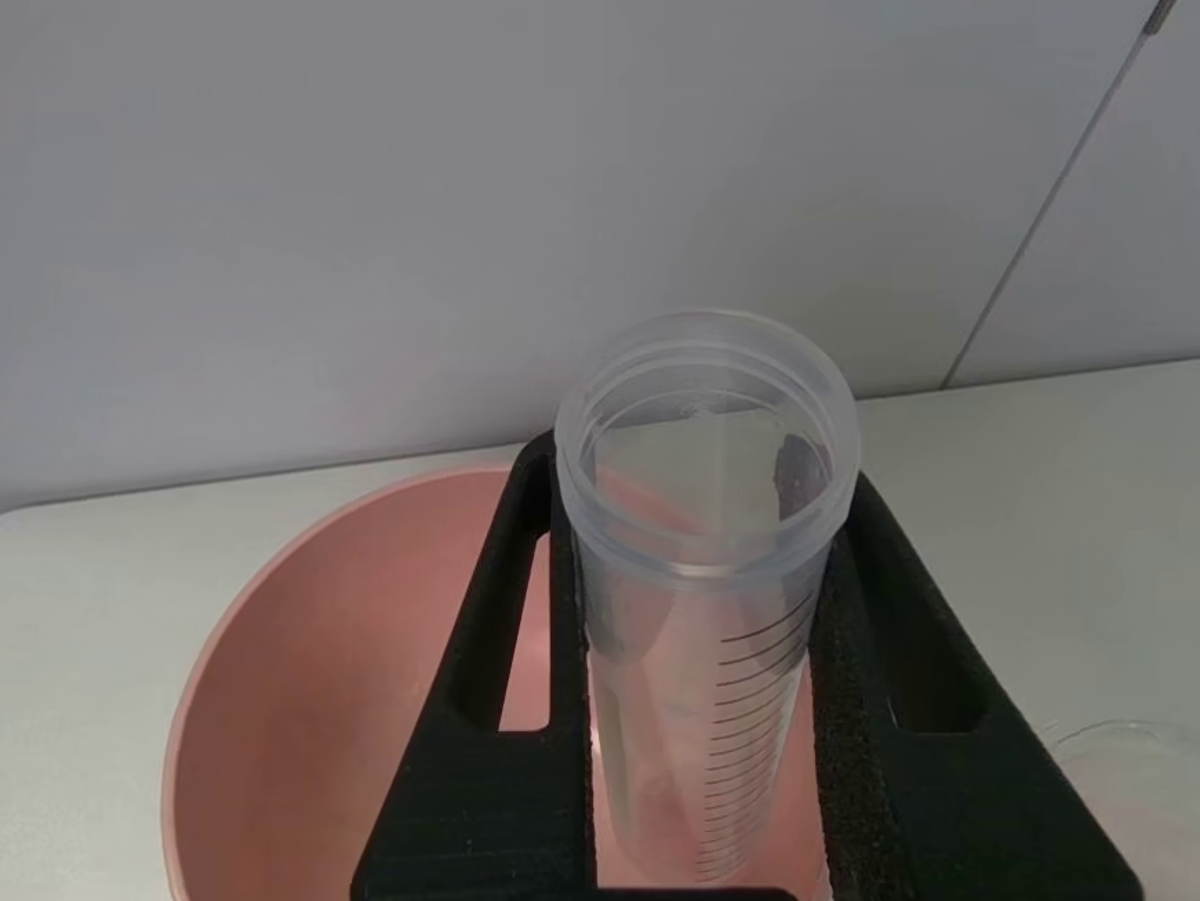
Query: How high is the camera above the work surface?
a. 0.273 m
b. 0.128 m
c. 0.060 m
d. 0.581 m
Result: a. 0.273 m
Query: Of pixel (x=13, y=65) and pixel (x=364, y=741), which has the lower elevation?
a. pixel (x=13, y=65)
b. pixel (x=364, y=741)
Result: b. pixel (x=364, y=741)
